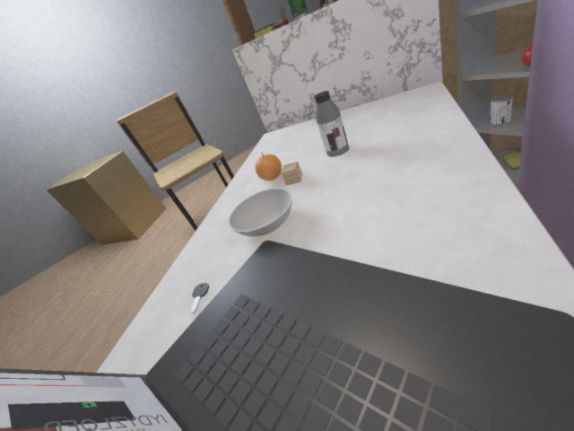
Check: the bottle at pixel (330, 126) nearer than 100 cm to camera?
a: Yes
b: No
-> a: Yes
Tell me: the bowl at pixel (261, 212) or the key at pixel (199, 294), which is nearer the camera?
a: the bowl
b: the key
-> b: the key
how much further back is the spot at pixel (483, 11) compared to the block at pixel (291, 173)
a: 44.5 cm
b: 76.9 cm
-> a: 44.5 cm
